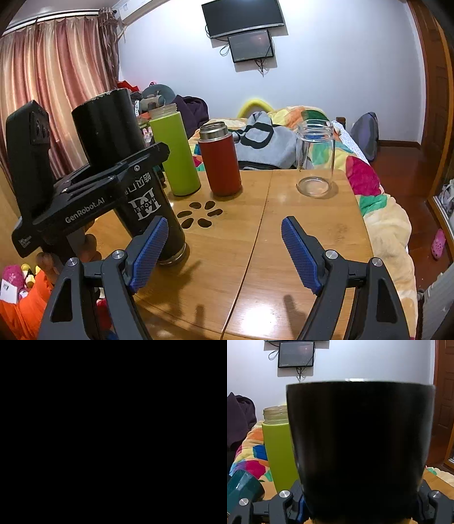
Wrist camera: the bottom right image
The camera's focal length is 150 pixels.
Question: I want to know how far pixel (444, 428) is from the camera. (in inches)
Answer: 77.0 in

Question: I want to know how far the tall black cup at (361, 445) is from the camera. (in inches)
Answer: 2.0 in

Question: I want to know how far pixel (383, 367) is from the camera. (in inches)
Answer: 72.0 in

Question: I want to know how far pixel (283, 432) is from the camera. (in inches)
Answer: 7.8 in

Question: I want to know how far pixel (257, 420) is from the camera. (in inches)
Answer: 63.7 in

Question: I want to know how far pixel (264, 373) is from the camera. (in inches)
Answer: 57.7 in

